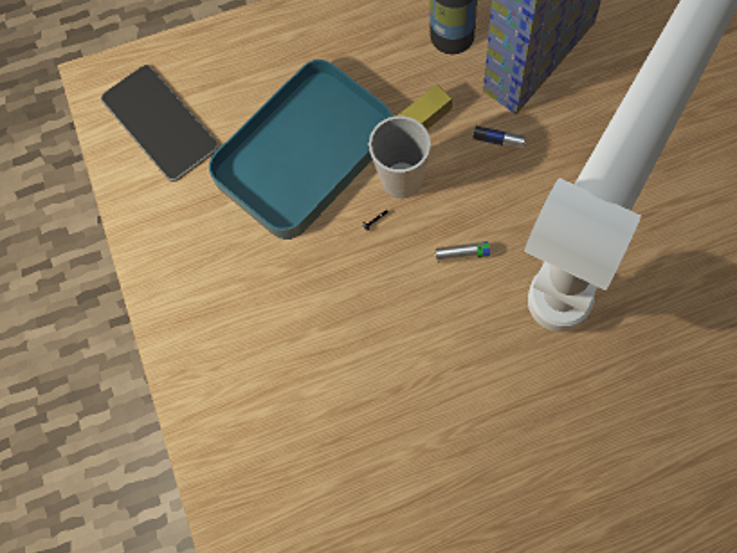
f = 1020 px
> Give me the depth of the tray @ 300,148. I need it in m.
1.30 metres
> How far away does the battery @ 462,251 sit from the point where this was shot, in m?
1.23 metres
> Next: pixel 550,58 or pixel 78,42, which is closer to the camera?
Pixel 550,58
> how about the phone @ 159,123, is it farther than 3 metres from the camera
No
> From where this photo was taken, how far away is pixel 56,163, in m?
2.11 metres
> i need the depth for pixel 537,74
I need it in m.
1.25 metres
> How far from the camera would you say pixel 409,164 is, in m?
1.28 metres
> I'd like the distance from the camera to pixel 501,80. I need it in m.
1.24 metres
